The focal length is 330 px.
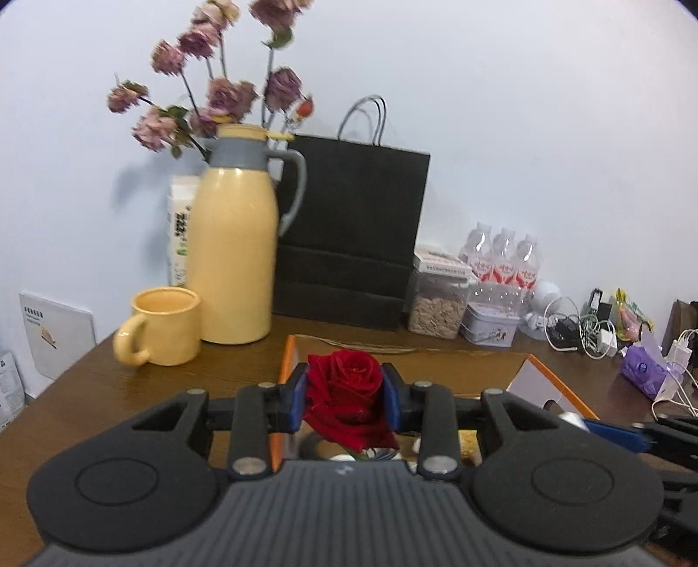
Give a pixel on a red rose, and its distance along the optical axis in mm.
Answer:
[344,383], 127 mm

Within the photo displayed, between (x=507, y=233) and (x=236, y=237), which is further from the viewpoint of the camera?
(x=507, y=233)

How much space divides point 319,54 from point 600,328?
3.070ft

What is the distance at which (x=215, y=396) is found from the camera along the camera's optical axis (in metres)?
0.340

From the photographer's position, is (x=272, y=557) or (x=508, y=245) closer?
(x=272, y=557)

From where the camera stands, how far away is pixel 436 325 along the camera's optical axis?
586 mm

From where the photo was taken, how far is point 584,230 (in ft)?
2.145

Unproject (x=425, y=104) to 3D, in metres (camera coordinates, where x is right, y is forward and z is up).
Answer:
(0.165, 0.581, 0.386)

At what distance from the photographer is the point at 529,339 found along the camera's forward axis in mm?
655

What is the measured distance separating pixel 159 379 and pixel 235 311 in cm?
14.6

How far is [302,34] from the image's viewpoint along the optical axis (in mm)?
529

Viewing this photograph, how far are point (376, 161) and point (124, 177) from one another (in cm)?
59.8

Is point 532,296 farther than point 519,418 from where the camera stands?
Yes

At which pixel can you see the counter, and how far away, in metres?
[87, 392], 0.277 metres

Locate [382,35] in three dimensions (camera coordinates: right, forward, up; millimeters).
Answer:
(76, 530, 541)

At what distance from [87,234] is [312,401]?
0.885 meters

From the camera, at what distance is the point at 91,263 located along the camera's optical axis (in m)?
0.683

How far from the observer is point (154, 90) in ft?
1.823

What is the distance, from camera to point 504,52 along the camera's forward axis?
52.7cm
